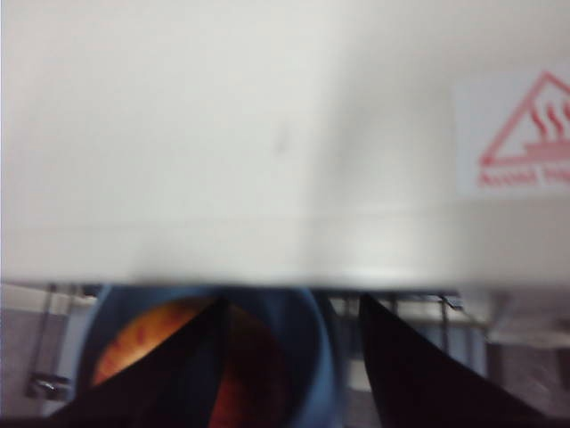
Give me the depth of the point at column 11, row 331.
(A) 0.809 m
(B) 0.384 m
(B)
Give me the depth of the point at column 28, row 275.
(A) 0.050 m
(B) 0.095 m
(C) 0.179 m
(B)
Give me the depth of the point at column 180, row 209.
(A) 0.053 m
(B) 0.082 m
(B)
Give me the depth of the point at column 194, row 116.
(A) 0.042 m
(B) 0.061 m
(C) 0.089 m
(C)
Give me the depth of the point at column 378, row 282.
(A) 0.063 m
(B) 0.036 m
(A)
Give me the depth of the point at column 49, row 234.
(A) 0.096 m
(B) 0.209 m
(A)
